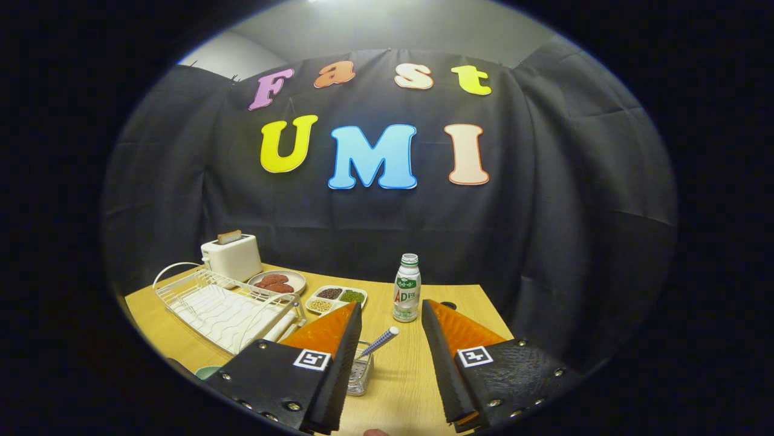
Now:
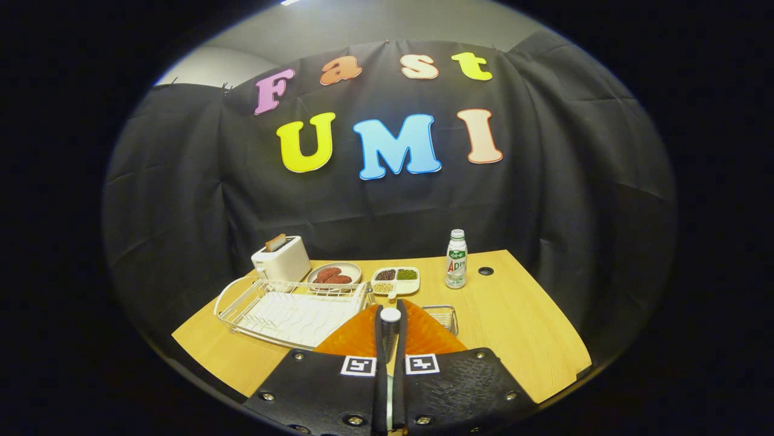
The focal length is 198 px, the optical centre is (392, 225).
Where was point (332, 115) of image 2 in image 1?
[315, 118]
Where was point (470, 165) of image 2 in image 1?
[450, 185]
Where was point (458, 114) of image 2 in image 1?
[446, 128]
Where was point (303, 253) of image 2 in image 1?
[254, 253]
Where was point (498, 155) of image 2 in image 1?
[484, 177]
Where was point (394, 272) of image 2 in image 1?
[340, 292]
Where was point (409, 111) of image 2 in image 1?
[393, 121]
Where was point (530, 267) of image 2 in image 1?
[505, 307]
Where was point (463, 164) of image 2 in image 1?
[442, 183]
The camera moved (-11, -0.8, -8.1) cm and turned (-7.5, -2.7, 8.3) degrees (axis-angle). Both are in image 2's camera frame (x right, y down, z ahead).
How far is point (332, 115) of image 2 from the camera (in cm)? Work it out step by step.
In image 1: (315, 118)
Lens distortion: too large to triangulate
Estimated depth ≈ 70.9 cm
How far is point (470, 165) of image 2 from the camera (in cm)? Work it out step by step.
In image 1: (450, 185)
Lens distortion: too large to triangulate
Estimated depth ≈ 75.0 cm
